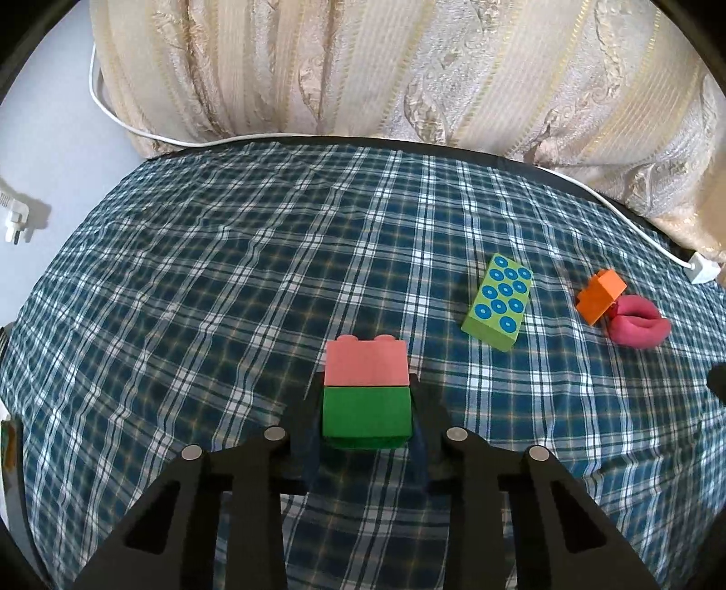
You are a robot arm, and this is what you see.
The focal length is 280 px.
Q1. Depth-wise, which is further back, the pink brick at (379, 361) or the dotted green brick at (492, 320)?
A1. The dotted green brick.

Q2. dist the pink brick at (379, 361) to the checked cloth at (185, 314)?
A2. 12.8cm.

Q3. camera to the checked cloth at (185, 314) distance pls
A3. 15.0cm.

